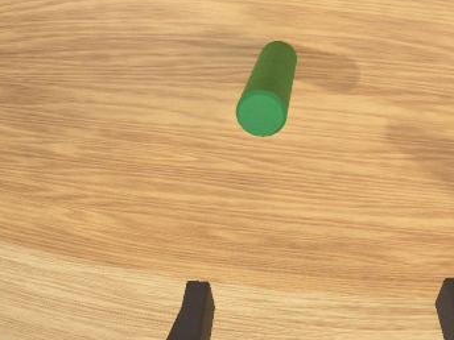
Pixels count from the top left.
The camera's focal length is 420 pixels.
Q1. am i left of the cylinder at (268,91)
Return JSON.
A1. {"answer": false}

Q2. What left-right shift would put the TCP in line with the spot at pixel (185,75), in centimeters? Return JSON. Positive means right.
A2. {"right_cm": -7.3}

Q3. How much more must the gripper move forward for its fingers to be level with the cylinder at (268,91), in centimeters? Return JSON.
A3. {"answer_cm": 7.7}

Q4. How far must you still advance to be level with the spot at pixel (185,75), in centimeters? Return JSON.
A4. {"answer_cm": 15.4}

